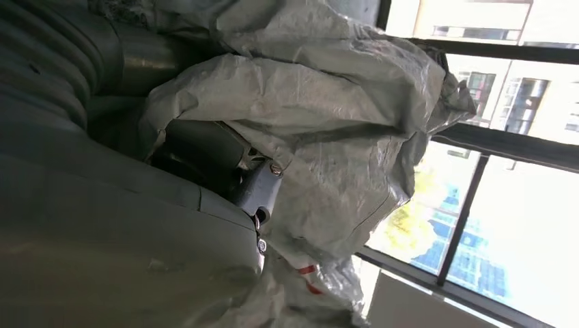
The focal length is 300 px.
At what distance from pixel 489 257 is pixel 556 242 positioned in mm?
410

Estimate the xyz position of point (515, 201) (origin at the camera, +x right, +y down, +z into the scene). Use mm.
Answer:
(1560, 236, 2015)

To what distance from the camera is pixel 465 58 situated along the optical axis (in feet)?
6.683

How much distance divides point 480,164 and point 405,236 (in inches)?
32.43

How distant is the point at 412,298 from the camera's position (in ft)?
7.854

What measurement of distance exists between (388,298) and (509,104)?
174.8 cm

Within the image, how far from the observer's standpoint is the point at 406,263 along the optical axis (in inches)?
100.28

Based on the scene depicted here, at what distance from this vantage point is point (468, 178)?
2137mm

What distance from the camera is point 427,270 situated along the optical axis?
96.04 inches

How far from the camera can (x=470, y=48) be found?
1.949 meters

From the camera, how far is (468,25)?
1.979m

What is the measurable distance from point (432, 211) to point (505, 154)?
2.161 feet

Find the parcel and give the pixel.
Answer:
(334,116)

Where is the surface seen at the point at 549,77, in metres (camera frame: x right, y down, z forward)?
(1.600, -0.556, 1.796)

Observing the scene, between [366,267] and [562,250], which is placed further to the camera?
[366,267]

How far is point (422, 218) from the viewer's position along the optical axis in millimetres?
2383

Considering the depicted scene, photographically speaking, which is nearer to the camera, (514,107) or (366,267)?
(514,107)
